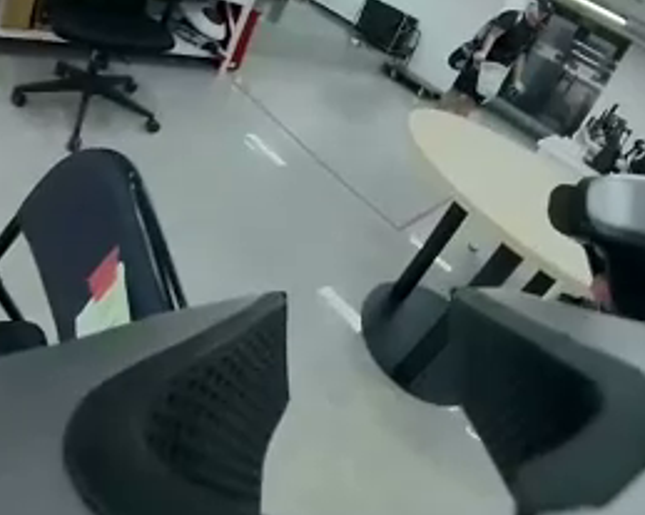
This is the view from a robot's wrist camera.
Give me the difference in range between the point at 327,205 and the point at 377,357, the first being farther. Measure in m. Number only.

0.54

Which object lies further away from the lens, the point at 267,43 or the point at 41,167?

point at 267,43

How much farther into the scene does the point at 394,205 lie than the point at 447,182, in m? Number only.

1.45

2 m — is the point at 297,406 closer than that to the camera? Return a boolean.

true

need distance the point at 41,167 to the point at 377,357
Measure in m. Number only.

1.38

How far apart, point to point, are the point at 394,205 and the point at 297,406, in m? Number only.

1.38

